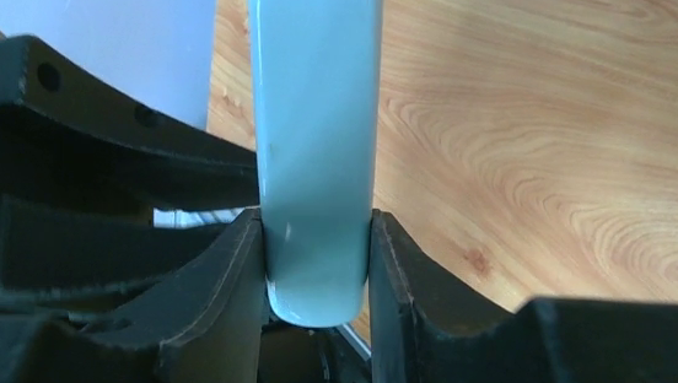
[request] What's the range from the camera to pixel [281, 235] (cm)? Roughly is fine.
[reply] 13 cm
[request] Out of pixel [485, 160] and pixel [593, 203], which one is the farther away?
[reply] pixel [485, 160]
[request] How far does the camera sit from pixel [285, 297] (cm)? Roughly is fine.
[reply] 14 cm
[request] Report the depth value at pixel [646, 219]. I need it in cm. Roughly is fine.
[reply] 21 cm
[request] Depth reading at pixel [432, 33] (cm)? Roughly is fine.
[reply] 28 cm
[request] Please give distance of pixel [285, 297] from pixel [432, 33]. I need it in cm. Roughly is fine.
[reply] 19 cm
